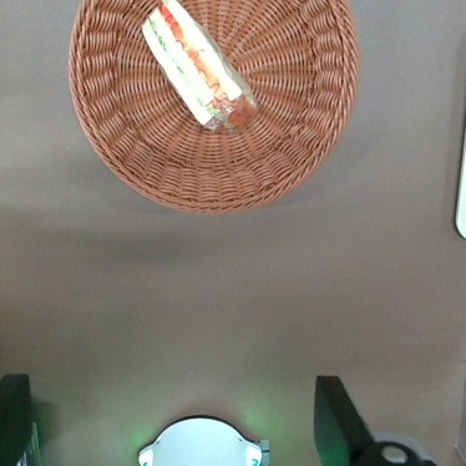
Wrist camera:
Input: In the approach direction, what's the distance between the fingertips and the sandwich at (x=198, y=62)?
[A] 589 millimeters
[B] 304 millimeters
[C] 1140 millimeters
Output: [B]
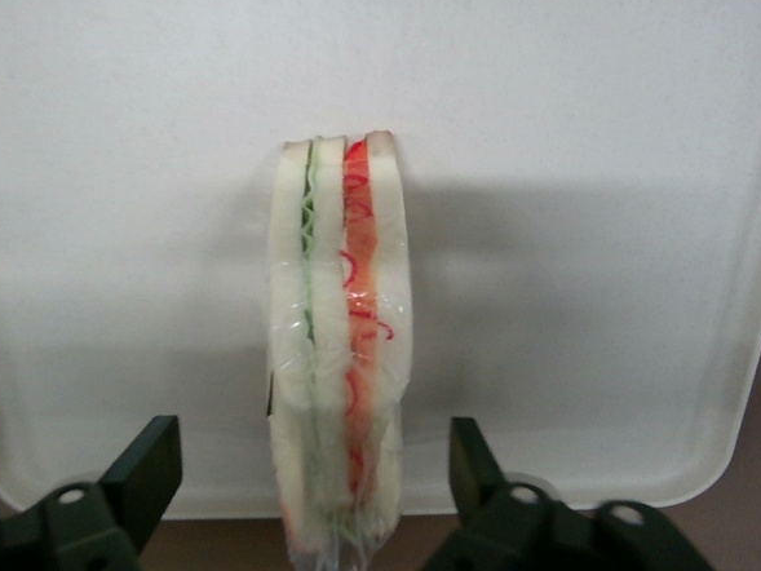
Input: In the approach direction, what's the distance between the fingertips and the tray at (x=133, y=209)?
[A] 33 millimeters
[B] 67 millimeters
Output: [B]
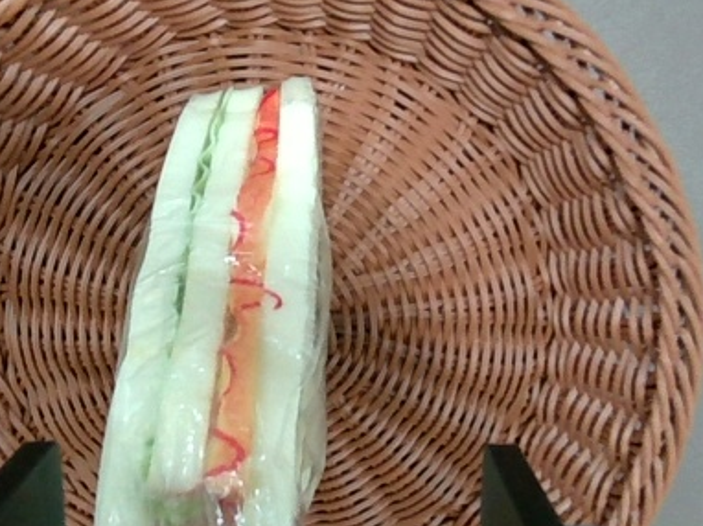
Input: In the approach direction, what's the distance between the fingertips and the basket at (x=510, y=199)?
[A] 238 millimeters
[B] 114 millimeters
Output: [B]
